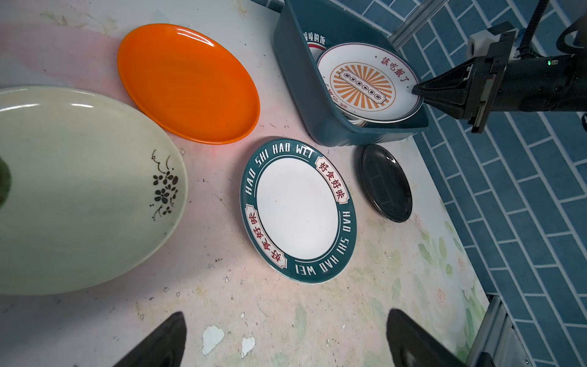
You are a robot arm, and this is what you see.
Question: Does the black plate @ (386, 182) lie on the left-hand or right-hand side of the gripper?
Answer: Right.

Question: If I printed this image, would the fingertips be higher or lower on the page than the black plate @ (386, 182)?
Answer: Lower.

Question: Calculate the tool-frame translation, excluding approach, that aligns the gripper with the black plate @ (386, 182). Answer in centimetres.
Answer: 20.4 cm right and 6.6 cm down.

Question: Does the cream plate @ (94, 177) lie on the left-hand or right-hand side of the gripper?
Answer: Left.

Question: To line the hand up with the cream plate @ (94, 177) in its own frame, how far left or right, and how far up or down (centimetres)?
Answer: 16.1 cm left and 2.6 cm up.

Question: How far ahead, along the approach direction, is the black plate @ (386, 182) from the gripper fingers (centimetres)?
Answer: 31.6 cm.

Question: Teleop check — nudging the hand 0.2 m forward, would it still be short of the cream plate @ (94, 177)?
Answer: No.

